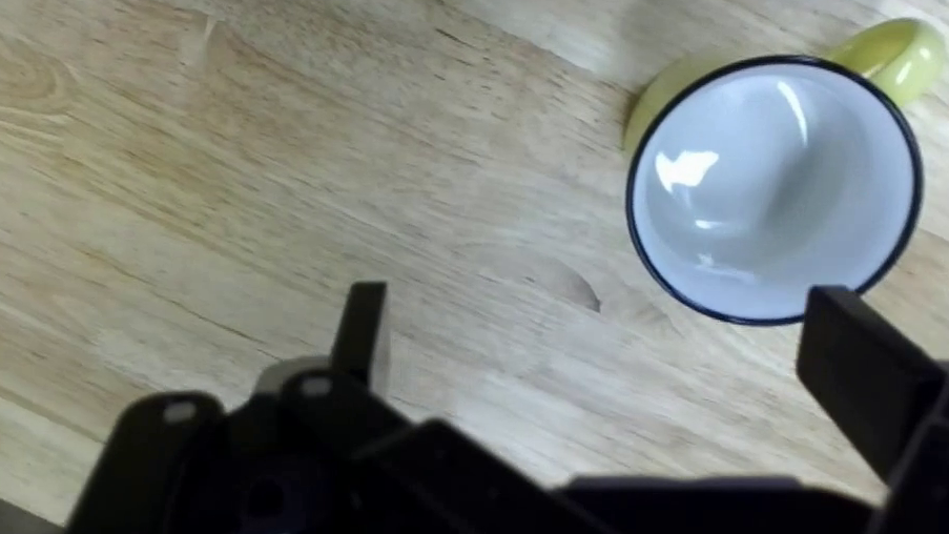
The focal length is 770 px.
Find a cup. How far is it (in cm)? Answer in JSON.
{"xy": [772, 188], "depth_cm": 33.9}
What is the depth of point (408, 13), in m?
0.345
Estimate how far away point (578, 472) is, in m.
0.407
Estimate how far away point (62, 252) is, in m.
0.407
